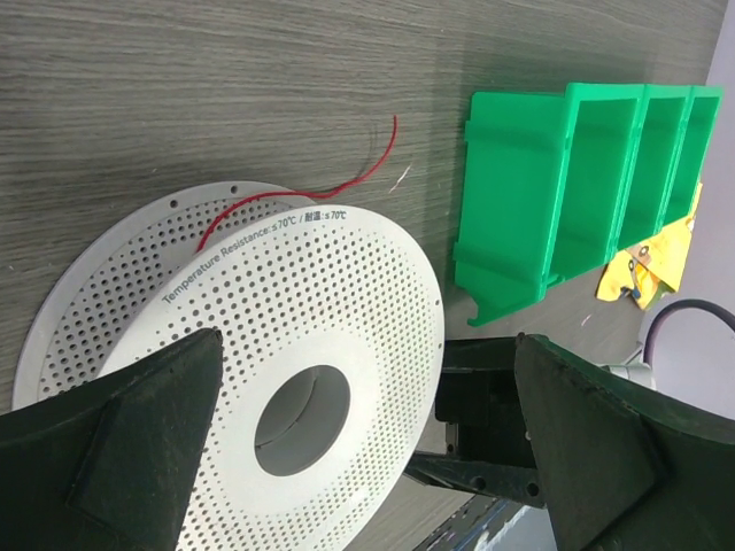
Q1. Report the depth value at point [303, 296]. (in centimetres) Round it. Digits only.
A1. 20

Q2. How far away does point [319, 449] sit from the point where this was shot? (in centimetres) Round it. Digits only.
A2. 24

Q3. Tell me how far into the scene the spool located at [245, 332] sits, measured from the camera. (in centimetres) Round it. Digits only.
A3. 18

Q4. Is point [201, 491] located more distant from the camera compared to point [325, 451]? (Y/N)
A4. N

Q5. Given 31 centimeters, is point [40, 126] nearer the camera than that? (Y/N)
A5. Y

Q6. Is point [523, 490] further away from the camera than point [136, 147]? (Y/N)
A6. Y

